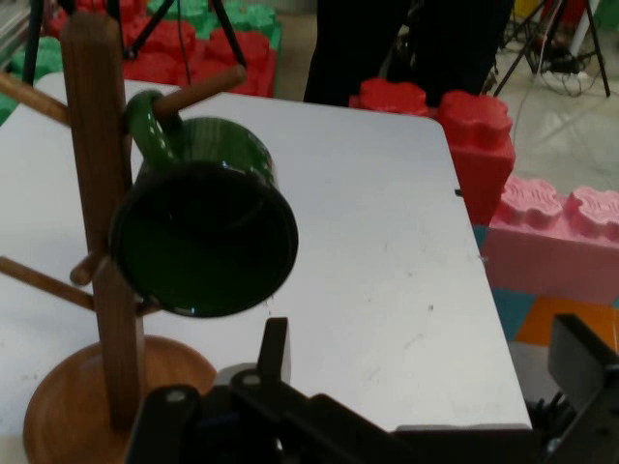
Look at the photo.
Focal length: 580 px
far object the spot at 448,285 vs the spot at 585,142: The spot at 585,142.
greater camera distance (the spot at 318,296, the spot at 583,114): The spot at 583,114.
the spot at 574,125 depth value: 2.29 m.
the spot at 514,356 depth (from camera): 1.33 m.
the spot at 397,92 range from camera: 1.07 m.
